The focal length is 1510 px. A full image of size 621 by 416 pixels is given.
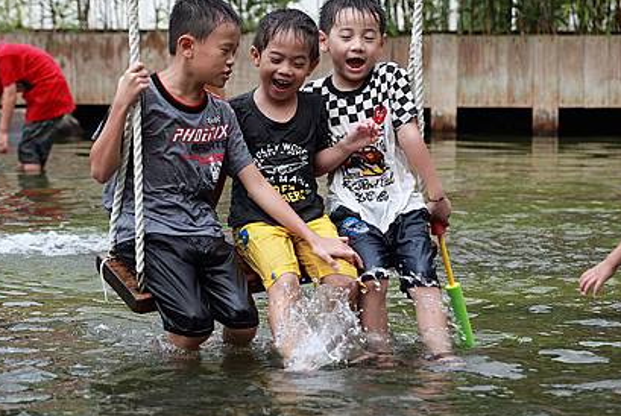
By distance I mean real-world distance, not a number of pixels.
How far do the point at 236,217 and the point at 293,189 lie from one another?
0.21 metres

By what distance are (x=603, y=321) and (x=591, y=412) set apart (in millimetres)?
1355

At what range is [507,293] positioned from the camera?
19.8ft

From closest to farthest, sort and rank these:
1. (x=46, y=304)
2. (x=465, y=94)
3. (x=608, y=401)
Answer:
(x=608, y=401) → (x=46, y=304) → (x=465, y=94)

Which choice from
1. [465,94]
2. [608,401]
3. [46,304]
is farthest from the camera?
[465,94]

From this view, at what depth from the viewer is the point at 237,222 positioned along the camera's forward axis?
16.1 feet

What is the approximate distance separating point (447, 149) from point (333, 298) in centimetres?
729

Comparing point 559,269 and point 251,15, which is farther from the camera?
point 251,15

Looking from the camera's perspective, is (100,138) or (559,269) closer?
(100,138)

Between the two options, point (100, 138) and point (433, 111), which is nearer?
point (100, 138)

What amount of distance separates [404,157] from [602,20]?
331 inches

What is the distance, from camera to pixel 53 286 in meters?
6.22

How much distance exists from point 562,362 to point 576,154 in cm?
699

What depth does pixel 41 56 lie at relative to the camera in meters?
10.8

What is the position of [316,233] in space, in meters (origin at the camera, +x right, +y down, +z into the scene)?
(0.02, 0.08, 4.82)

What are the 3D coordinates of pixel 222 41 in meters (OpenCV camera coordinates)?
(-0.27, -0.51, 4.65)

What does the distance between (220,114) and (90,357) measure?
35.3 inches

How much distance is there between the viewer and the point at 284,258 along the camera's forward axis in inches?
188

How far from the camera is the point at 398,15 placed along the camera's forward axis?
13524 mm

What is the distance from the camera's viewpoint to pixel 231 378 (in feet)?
15.0

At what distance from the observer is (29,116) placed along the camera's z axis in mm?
10542

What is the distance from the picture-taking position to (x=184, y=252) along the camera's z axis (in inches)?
184

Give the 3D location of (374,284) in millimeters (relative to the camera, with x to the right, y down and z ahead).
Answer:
(204, 246, 4856)
